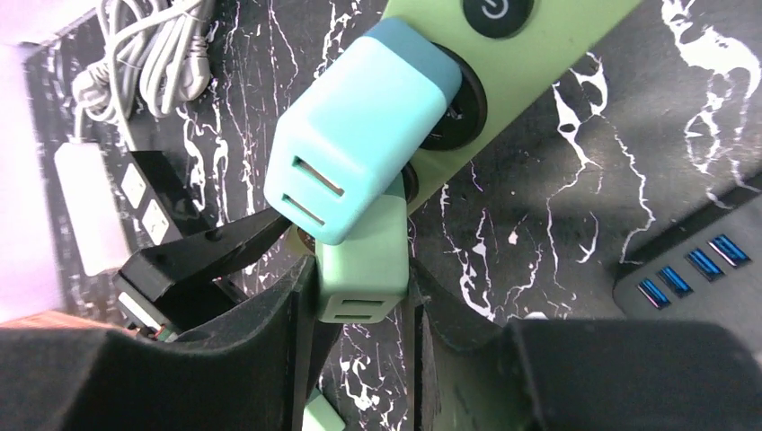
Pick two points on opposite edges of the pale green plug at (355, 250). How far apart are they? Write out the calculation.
Physical size ≈ 2.9 cm
Opposite edges: (315, 252), (407, 248)
Apparent size = √((407 − 315)² + (252 − 248)²) = 92 px
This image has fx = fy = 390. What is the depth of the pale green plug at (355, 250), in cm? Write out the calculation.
Distance from the camera = focal length × physical size ÷ apparent size = 390 × 2.9 ÷ 92 = 12.3 cm
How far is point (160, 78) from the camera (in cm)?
33.1
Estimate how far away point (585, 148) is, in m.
0.199
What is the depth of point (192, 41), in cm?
32.5
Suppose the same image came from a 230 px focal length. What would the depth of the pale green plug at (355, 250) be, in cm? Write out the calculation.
Distance from the camera = focal length × physical size ÷ apparent size = 230 × 2.9 ÷ 92 = 7.2 cm
